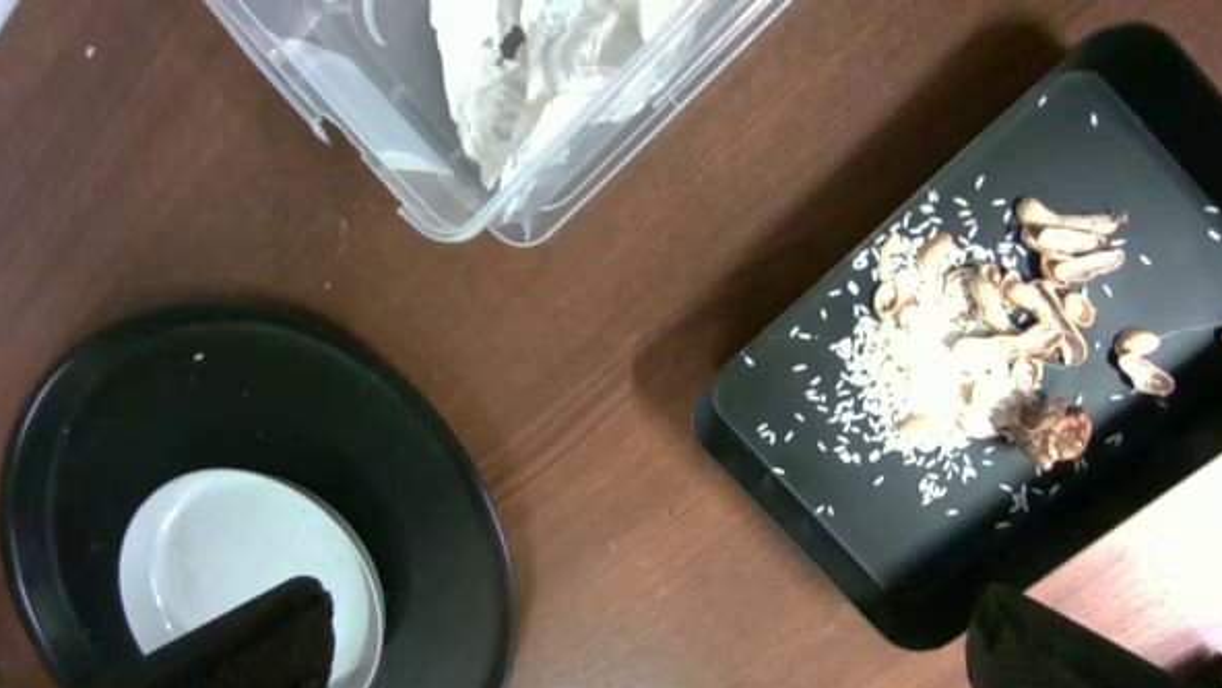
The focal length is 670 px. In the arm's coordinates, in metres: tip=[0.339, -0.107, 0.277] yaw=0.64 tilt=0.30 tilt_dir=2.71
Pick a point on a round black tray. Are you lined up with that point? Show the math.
Round black tray: pixel (209, 385)
Spot straight below the gripper: (724, 348)
Gap right in the picture ≈ -0.324 m
Gap up in the picture ≈ -0.032 m
Picture right, in the arm's axes = (cos(yaw), sin(yaw)) = (cos(0.64), sin(0.64)) = (0.802, 0.597)
Picture up, in the arm's axes = (-sin(yaw), cos(yaw)) = (-0.597, 0.802)
Move = gap right · picture right + gap up · picture up = -0.324 · (0.802, 0.597) + (-0.032) · (-0.597, 0.802) = (-0.241, -0.219) m
Goal = tip + move = (0.339, -0.107) + (-0.241, -0.219) = (0.098, -0.326) m
Length of the move = √((-0.241)² + (-0.219)²) = 0.326 m
Lined up (within 0.02 m)? 0.326 ≥ 0.02, so no
